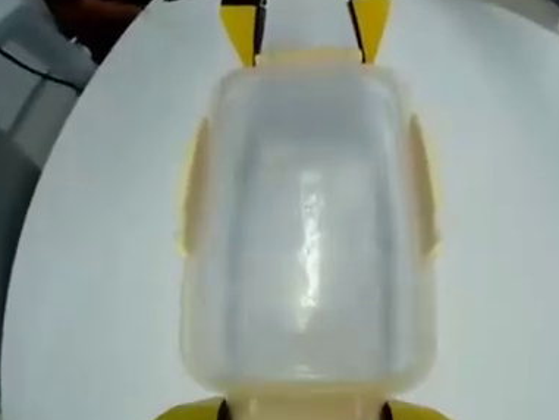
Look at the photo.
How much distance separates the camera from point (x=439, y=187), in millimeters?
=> 218 millimeters.
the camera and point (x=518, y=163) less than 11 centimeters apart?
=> No.
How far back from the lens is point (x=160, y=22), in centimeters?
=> 37.6 centimeters.
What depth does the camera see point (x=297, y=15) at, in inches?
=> 13.4 inches.
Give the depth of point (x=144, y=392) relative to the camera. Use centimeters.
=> 17.0 centimeters.
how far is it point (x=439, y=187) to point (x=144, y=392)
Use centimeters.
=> 26.2 centimeters.
